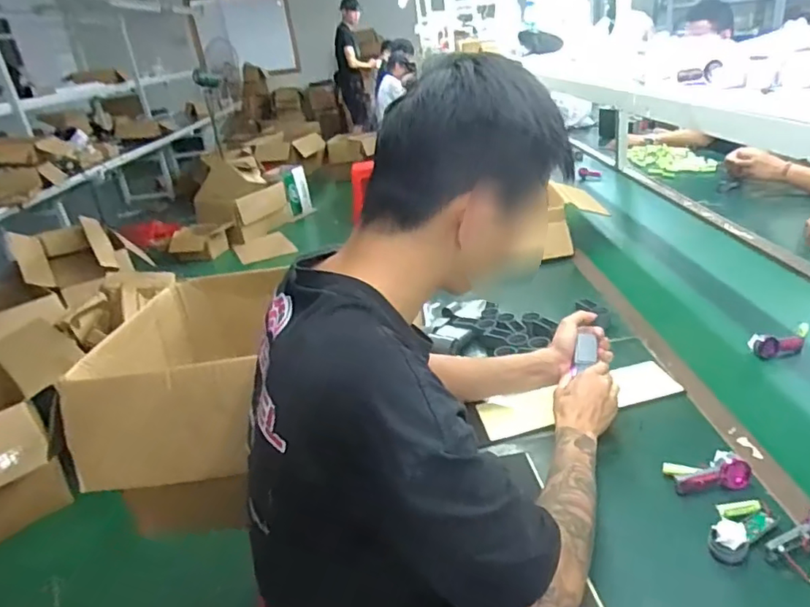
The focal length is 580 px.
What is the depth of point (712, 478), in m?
0.722
